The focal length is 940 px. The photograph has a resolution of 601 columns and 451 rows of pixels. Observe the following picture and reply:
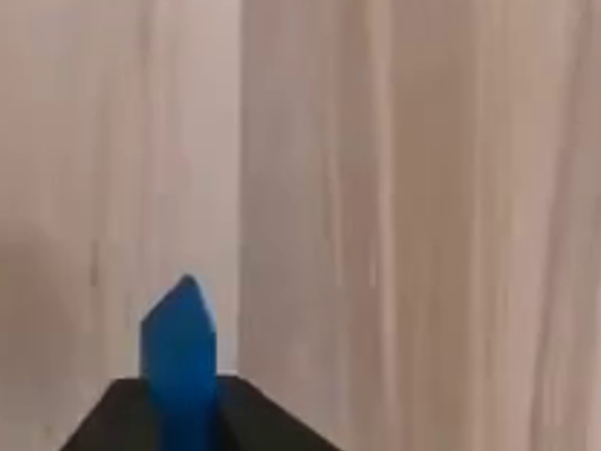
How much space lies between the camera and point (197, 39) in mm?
124

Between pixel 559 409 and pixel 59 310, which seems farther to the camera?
pixel 559 409

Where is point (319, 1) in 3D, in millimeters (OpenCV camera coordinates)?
(2, -29, 128)

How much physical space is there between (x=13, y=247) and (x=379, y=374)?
0.183ft

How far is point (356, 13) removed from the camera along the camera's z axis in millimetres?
129

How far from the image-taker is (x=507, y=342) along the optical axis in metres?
0.144

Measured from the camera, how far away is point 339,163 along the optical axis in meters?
0.133

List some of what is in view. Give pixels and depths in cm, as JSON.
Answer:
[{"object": "pale wooden counter", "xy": [541, 76], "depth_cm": 13.7}, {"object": "thin flat blue eraser", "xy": [177, 374], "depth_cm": 10.1}]

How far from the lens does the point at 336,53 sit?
0.426 feet

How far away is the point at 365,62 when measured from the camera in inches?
5.15

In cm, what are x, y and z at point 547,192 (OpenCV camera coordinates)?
(3.3, -0.4, 14.1)

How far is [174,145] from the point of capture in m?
0.126

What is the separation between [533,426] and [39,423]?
0.073 m

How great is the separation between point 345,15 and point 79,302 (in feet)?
0.172

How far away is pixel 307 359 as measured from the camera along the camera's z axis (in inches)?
5.41
